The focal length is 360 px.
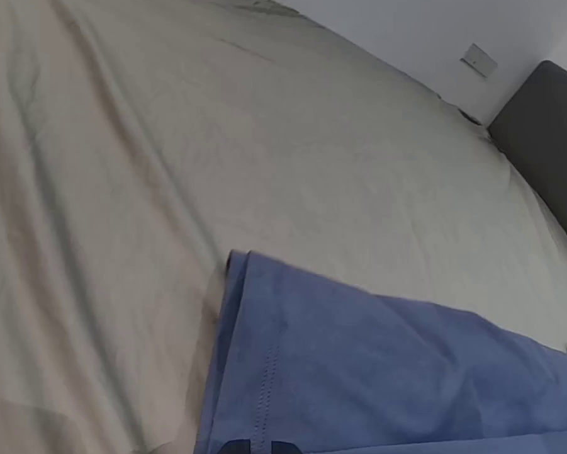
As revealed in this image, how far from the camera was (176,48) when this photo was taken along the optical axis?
0.427 m

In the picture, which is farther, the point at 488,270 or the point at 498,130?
the point at 498,130

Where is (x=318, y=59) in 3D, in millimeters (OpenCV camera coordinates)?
(79, -371, 743)

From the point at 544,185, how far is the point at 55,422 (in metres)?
1.565

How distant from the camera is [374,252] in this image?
0.956 ft

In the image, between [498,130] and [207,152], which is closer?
[207,152]

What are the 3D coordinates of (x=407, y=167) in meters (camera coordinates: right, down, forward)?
(0.175, -0.087, 0.491)

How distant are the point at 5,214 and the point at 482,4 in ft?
5.609

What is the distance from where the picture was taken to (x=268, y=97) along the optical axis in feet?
1.404

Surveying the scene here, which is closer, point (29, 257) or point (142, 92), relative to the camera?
point (29, 257)

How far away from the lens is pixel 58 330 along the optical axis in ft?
0.426

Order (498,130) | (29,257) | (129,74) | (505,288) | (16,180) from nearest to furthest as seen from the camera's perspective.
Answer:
(29,257), (16,180), (129,74), (505,288), (498,130)

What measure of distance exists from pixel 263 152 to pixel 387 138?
0.979 ft

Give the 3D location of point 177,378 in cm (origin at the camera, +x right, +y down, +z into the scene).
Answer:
(-4.7, 6.5, 14.2)

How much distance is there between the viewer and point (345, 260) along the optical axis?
0.265m

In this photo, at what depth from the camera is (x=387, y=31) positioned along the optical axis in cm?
130.5

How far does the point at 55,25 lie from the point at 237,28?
0.382 metres

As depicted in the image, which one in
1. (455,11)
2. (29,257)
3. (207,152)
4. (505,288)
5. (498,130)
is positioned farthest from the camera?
(498,130)

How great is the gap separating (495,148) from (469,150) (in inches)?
22.04

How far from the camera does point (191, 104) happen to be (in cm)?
32.7

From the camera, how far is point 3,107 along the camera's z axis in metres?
0.208

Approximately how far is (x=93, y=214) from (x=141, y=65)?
0.785 ft

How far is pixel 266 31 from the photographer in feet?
2.395
